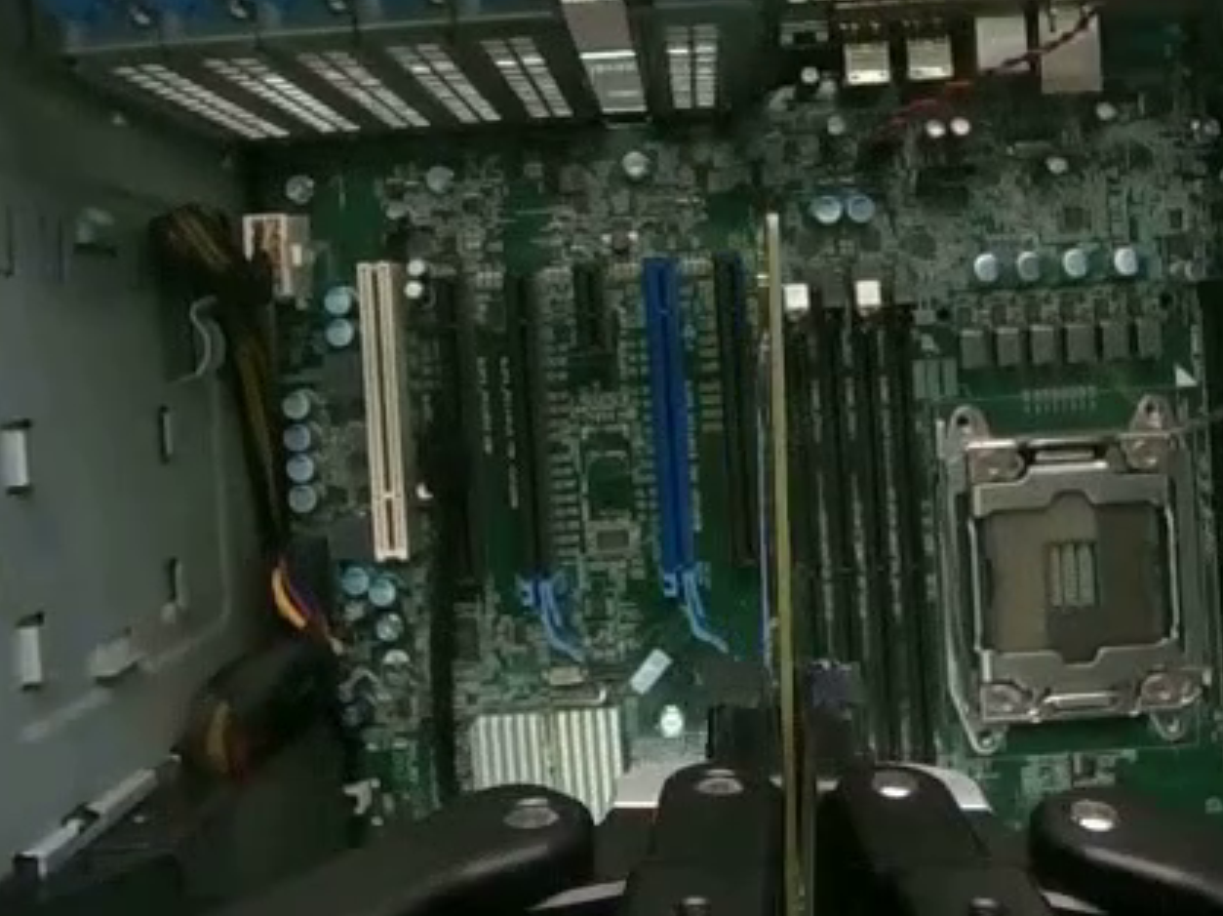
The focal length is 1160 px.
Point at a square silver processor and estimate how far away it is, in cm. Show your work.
Pixel: (1072, 598)
Endpoints: (1063, 438), (1078, 715)
Apparent size = √((1078 − 1063)² + (715 − 438)²) = 277 px
Real size ≈ 8.2 cm
Depth = focal length × real size ÷ apparent size = 1160 × 8.2 ÷ 277 = 34.3 cm
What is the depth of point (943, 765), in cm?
34.1
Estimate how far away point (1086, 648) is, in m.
0.34
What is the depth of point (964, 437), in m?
0.34
